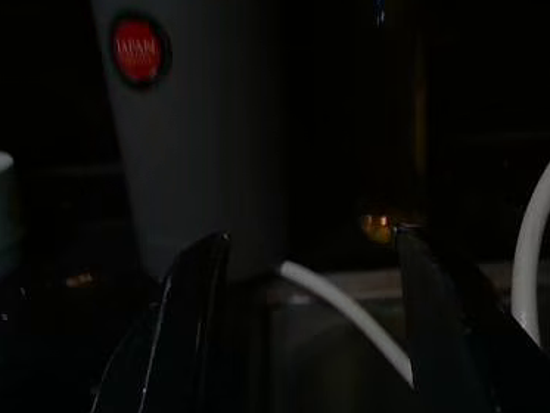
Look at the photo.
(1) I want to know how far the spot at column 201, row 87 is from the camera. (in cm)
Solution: about 34.6 cm
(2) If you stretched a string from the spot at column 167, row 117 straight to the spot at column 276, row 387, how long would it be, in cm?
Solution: about 16.9 cm
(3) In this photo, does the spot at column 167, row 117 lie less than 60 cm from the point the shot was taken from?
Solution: yes
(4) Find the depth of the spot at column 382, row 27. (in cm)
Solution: about 39.4 cm
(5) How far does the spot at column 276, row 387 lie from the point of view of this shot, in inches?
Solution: about 13.6 in
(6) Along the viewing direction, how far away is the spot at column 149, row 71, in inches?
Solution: about 13.5 in
